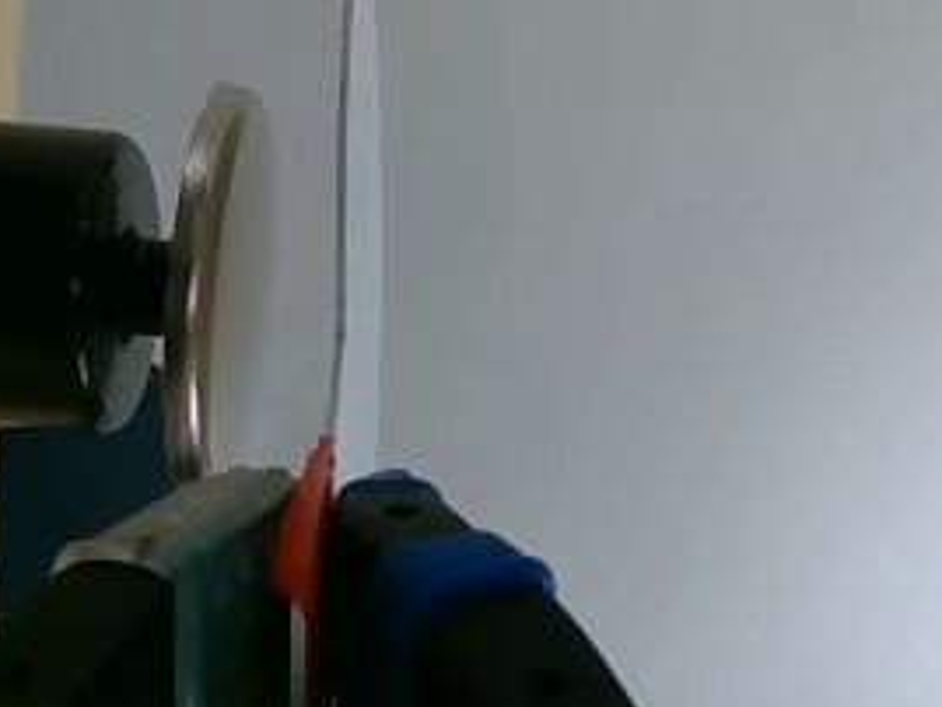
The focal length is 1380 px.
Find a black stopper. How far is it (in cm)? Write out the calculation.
Pixel: (15, 257)
Edges: (12, 124), (12, 425)
Size in the image = 425 - 124 = 301 px
Actual size ≈ 3.5 cm
Distance from the camera = focal length * actual size / size in the image = 1380 * 3.5 / 301 = 16.0 cm
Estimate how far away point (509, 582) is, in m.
0.105
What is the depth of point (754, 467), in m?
1.585
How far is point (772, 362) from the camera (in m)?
1.437
